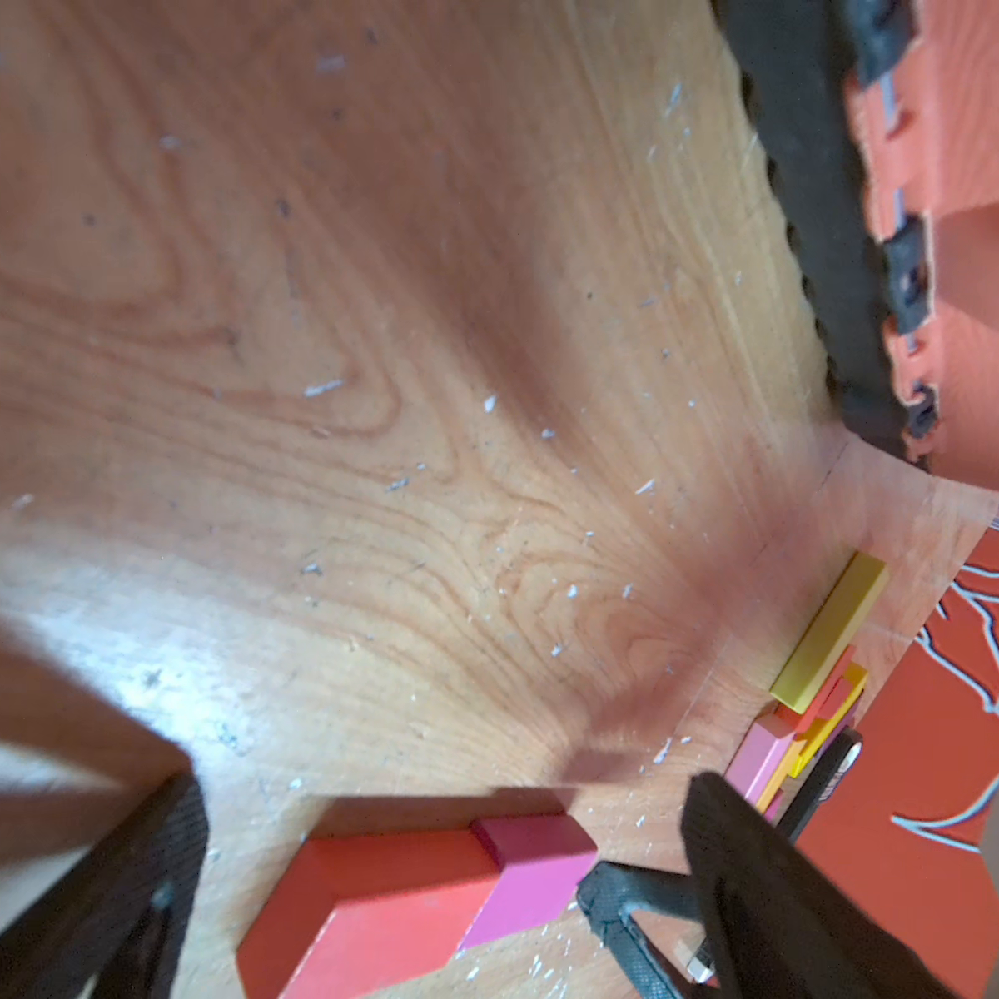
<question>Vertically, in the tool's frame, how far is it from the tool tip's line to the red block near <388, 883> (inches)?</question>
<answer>1.6 in down</answer>
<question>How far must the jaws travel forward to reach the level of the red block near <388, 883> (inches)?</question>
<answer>Approx. 0.4 in</answer>
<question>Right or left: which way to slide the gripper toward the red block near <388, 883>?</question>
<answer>Left</answer>
